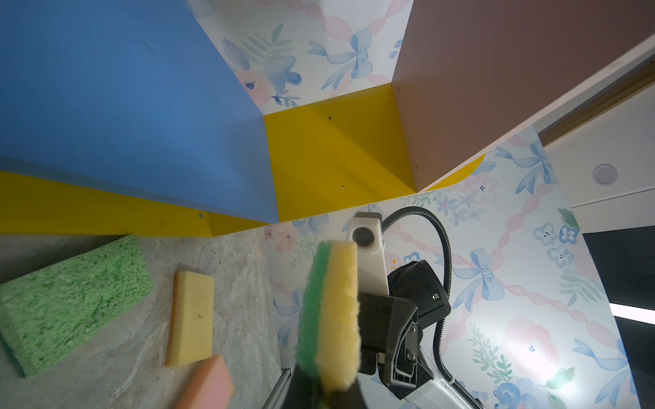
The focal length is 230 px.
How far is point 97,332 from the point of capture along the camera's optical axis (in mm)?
231

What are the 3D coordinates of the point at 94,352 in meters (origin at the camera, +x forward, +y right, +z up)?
(0.225, -0.224, -0.131)

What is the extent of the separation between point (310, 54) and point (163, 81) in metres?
0.469

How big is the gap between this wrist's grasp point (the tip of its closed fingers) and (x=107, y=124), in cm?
15.9

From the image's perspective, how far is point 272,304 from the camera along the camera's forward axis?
0.689 meters

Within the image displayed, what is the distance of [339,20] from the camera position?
0.496 m

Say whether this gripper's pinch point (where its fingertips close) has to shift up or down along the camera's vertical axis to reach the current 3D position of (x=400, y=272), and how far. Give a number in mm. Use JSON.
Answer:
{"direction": "down", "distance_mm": 28}

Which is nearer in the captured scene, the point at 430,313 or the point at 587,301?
the point at 430,313

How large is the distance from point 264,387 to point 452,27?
69.7cm

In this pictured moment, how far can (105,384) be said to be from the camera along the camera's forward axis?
22.9 cm

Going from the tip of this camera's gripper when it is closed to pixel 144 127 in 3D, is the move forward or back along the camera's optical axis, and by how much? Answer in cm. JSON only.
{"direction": "forward", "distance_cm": 6.1}

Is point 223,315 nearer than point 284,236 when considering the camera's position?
Yes

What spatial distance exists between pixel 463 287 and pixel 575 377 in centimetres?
34.0

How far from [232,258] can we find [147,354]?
24.8 centimetres

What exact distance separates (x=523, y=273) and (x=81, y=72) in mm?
945

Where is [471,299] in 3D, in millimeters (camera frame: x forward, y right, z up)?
(684, 449, -250)

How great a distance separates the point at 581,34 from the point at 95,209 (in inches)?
15.57

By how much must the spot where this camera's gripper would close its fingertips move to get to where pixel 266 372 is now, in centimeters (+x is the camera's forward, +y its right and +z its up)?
(47.6, -13.8, -32.6)

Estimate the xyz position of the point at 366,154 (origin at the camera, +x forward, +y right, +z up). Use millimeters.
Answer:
(417, 81, 94)

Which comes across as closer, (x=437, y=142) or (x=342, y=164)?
(x=437, y=142)

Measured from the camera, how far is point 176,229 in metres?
0.347

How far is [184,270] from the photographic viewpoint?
36.6 centimetres

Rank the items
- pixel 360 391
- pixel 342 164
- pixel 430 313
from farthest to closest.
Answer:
1. pixel 342 164
2. pixel 430 313
3. pixel 360 391

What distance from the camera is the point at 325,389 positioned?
0.062 metres

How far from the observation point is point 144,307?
0.935ft

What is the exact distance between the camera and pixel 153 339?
288 millimetres

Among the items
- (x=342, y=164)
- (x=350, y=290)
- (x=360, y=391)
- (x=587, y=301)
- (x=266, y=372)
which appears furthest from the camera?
(x=587, y=301)
